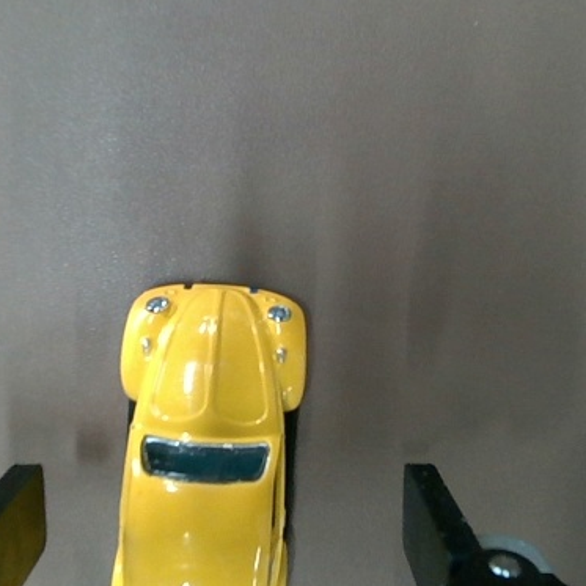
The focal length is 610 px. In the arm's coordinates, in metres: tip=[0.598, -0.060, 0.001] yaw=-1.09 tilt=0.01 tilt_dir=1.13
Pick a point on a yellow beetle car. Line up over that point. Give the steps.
Yellow beetle car: pixel (212, 360)
Spot straight below the gripper: (225, 475)
Offset right in the picture ~ -0.001 m
Offset up in the picture ~ 0.037 m
Picture right, in the arm's axes = (cos(yaw), sin(yaw)) = (cos(-1.09), sin(-1.09)) = (0.462, -0.887)
Picture up, in the arm's axes = (-sin(yaw), cos(yaw)) = (0.887, 0.462)
Move = offset right * picture right + offset up * picture up = -0.001 * (0.462, -0.887) + 0.037 * (0.887, 0.462) = (0.032, 0.018) m
Goal = tip + move = (0.598, -0.060) + (0.032, 0.018) = (0.630, -0.042) m
Distance to move = sqrt(0.032**2 + 0.018**2) = 0.037 m
Lined up to begin with (within 0.02 m)? 0.037 >= 0.02, so no
